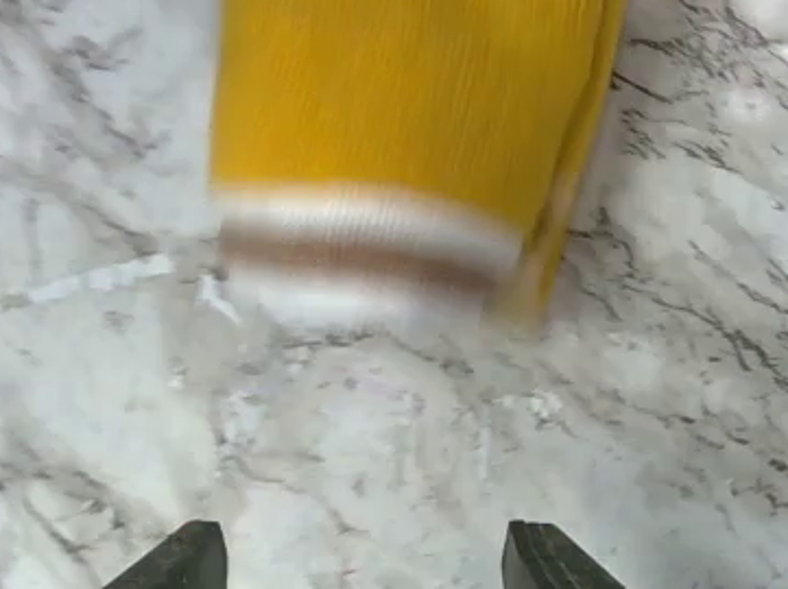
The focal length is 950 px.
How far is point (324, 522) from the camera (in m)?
0.238
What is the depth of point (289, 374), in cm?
24.1
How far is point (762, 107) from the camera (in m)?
0.178
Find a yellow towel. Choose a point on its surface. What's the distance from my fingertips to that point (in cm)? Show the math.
Where the fingertips would meet: pixel (367, 540), depth ≈ 14.9 cm
Yellow towel: pixel (420, 3), depth ≈ 15.4 cm
Ahead = object depth − fingertip depth = 15.4 − 14.9 = 0.5 cm
Right of the fingertips ≈ 0.8 cm
Down from the fingertips ≈ -8.7 cm
Straight-line distance = √(ahead² + right² + down²) = √(0.5² + 0.8² + (-8.7)²) = 8.8 cm
